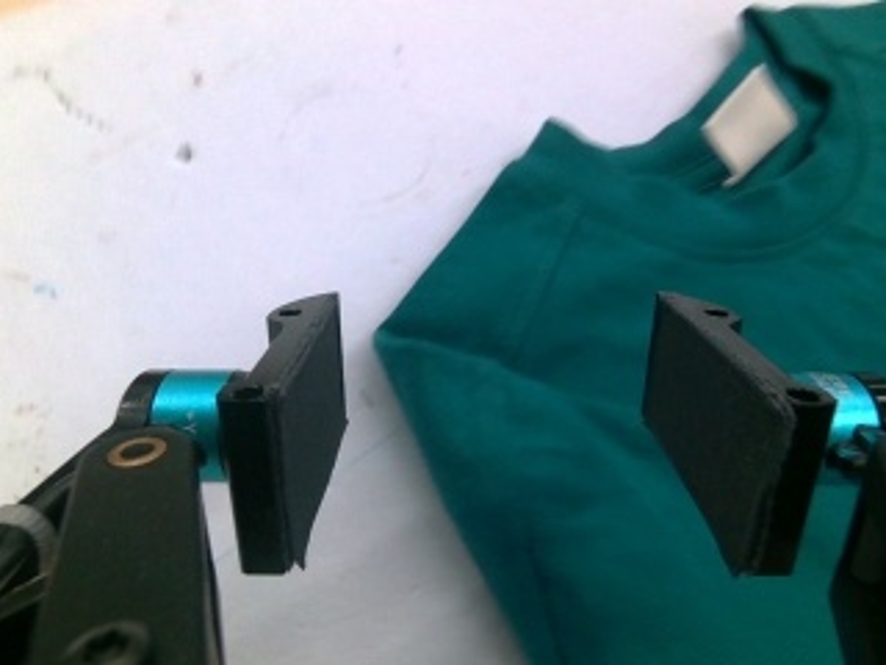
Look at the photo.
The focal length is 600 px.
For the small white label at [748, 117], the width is 28 mm.
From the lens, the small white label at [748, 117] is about 189 mm away.
